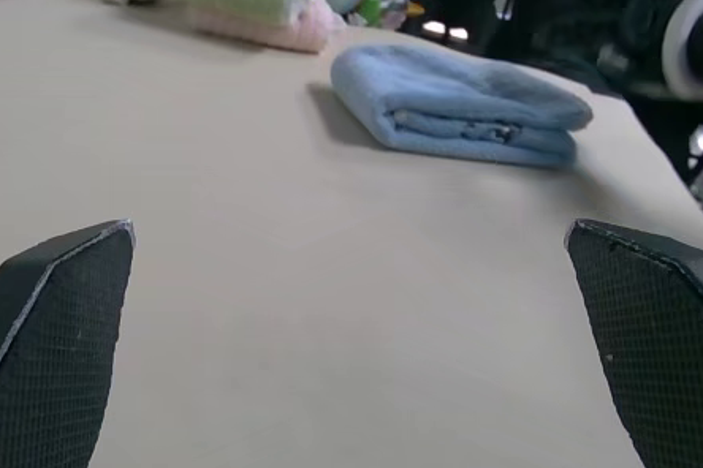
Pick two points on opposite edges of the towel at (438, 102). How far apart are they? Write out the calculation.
Real size ≈ 17.7 cm
Edge pixels: (333, 85), (583, 127)
Size in the image = sqrt((583 - 333)^2 + (127 - 85)^2) = 254 px
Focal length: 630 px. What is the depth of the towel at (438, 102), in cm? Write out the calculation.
Distance from the camera = focal length * real size / size in the image = 630 * 17.7 / 254 = 43.9 cm
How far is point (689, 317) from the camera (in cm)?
7.1
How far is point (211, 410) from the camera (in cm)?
17.7
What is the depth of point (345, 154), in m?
0.383
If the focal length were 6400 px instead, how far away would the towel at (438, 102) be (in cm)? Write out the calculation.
Distance from the camera = focal length * real size / size in the image = 6400 * 17.7 / 254 = 446.0 cm
